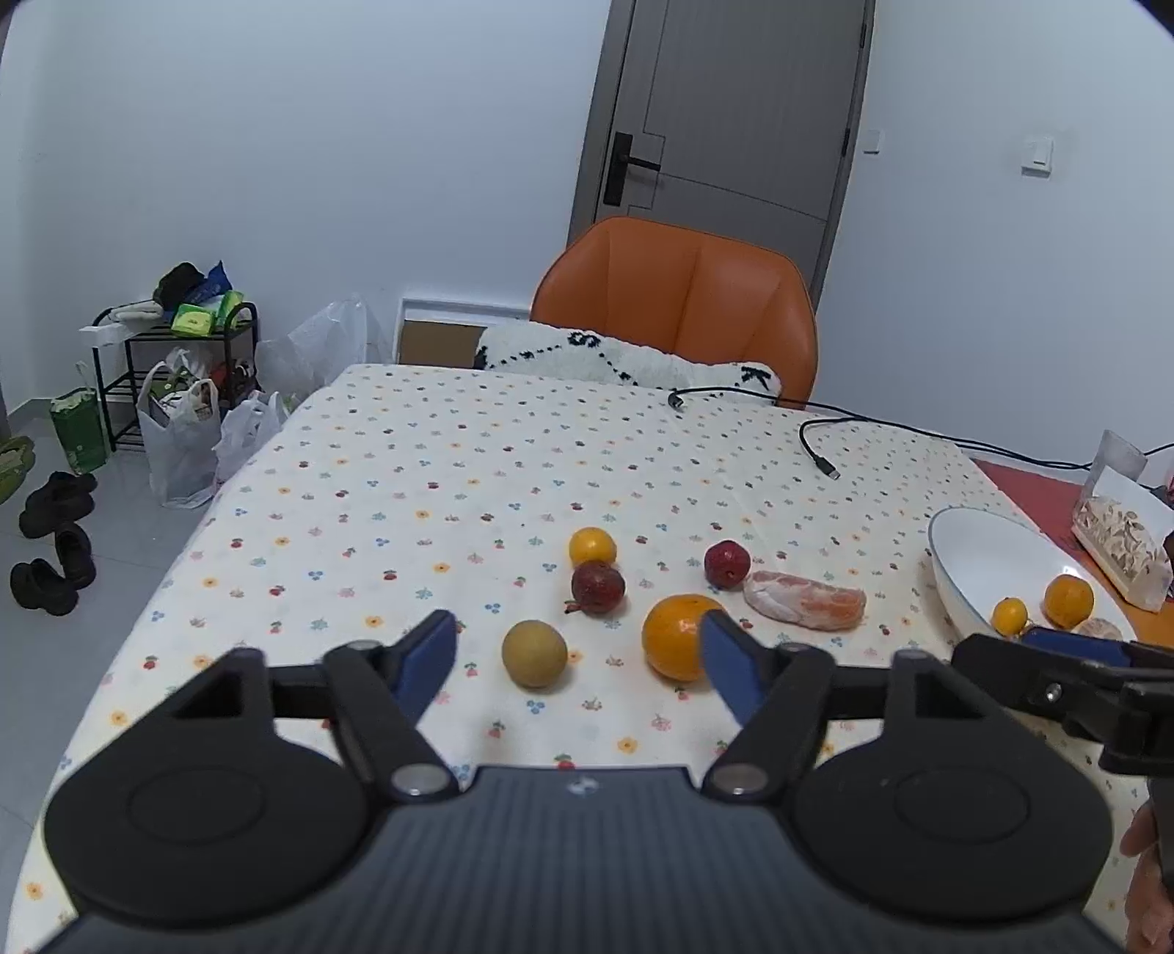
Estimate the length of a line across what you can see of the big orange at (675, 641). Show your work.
Real size ≈ 3.8 cm
Opposite edges: (664, 679), (690, 594)
Size in the image = sqrt((690 - 664)^2 + (679 - 594)^2) = 89 px
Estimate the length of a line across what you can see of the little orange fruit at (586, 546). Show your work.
Real size ≈ 2.4 cm
Opposite edges: (568, 548), (615, 544)
Size in the image = sqrt((615 - 568)^2 + (548 - 544)^2) = 47 px
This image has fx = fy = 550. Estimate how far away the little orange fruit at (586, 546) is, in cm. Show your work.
Distance from the camera = focal length * real size / size in the image = 550 * 2.4 / 47 = 28.1 cm
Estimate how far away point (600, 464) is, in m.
0.386
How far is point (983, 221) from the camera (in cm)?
93.3
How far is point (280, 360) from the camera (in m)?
1.370
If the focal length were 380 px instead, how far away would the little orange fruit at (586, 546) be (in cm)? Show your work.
Distance from the camera = focal length * real size / size in the image = 380 * 2.4 / 47 = 19.4 cm
